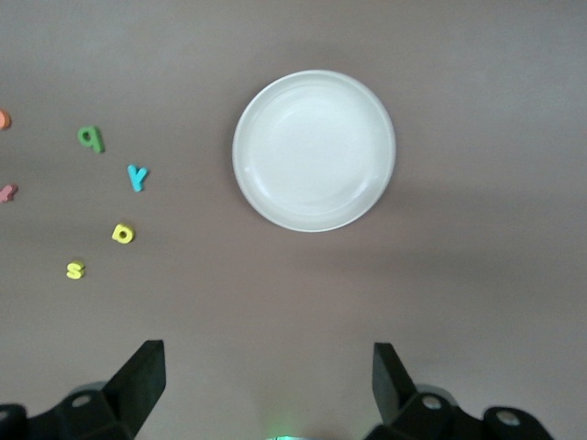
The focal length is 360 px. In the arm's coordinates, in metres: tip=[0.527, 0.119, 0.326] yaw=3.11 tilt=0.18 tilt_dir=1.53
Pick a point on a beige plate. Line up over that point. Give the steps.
Beige plate: at (313, 151)
Going straight down, the gripper lands at: (285, 195)
Error right in the image ≈ 0.036 m
Error up in the image ≈ 0.058 m
Image right, in the arm's axes = (cos(yaw), sin(yaw)) = (cos(3.11), sin(3.11)) = (-1.000, 0.032)
Image up, in the arm's axes = (-sin(yaw), cos(yaw)) = (-0.032, -1.000)
Move = error right · image right + error up · image up = 0.036 · (-1.000, 0.032) + 0.058 · (-0.032, -1.000) = (-0.038, -0.057) m
Target = tip + move = (0.527, 0.119) + (-0.038, -0.057) = (0.489, 0.062) m
Distance to move = √((-0.038)² + (-0.057)²) = 0.069 m
Already lined up (within 0.02 m)? 0.069 ≥ 0.02, so no
